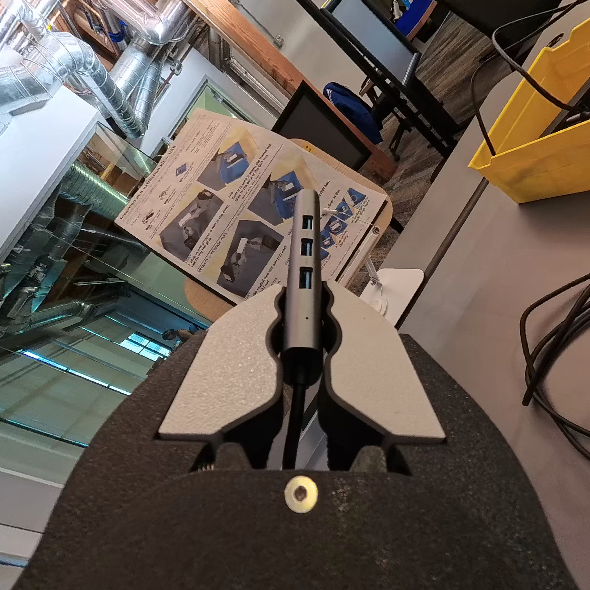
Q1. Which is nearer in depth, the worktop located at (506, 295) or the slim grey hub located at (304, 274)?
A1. The slim grey hub.

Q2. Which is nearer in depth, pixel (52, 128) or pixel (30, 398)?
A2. Pixel (52, 128).

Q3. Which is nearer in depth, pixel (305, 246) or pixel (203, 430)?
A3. Pixel (203, 430).

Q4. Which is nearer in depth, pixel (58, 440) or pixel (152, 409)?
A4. Pixel (152, 409).

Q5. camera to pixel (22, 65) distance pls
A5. 1970mm.

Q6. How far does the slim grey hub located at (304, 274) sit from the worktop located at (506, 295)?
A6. 347mm.

